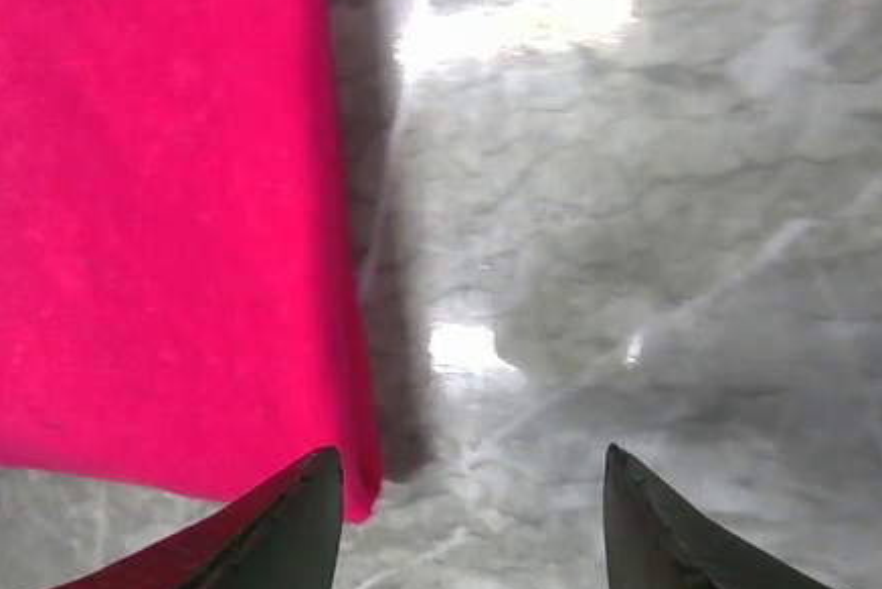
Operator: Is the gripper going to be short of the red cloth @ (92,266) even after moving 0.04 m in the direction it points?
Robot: Yes
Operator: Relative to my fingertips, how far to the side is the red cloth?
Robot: 0.093 m left
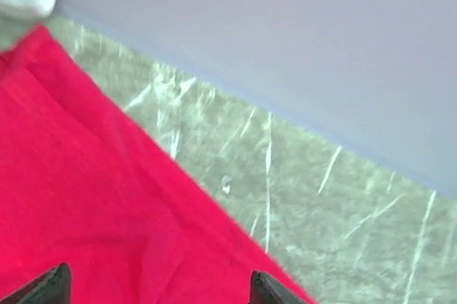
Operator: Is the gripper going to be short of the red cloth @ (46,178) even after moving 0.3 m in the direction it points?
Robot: No
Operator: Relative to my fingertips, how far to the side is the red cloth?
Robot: 0.095 m left
